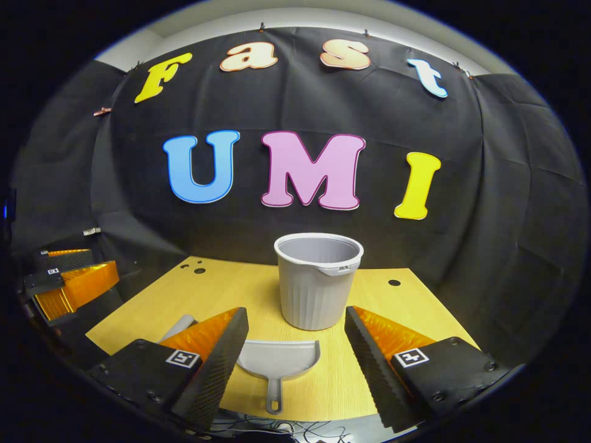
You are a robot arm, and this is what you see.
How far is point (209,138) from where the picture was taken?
roughly 58.6 centimetres
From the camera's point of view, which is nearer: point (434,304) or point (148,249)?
point (434,304)
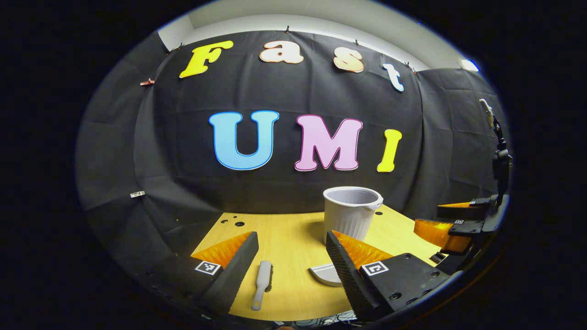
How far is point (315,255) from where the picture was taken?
roughly 46.8 centimetres
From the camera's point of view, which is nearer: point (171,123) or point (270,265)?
point (270,265)
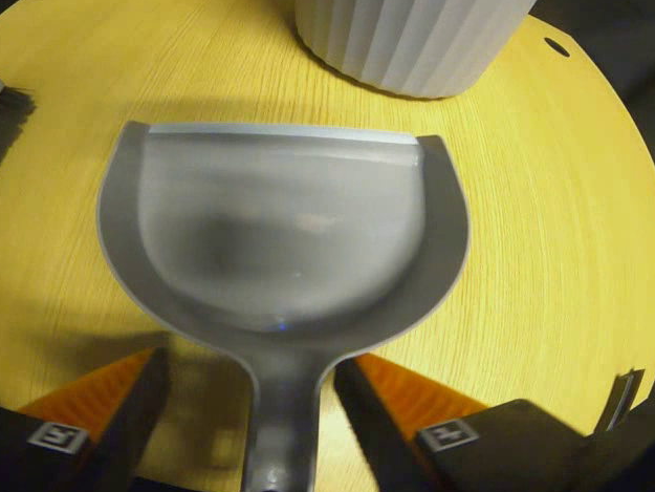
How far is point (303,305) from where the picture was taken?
roughly 16.7 centimetres
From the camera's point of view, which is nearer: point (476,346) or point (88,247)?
point (88,247)
